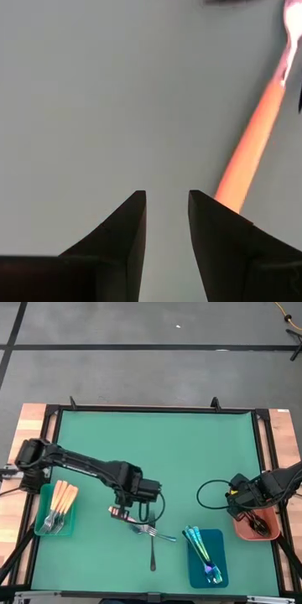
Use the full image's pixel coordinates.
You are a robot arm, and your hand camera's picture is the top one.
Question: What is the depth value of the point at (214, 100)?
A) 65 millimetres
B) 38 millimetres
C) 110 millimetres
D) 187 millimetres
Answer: D

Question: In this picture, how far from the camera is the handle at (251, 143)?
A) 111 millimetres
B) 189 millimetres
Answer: B

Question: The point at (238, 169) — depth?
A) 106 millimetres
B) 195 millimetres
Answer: B

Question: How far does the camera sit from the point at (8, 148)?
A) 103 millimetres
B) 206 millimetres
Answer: B

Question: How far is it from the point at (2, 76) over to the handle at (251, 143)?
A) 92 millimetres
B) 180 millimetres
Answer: B

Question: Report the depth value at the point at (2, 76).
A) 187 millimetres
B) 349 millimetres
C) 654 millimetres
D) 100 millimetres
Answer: A

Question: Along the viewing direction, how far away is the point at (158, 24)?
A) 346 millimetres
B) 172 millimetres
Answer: B

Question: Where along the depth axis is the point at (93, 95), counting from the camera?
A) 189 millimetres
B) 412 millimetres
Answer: A

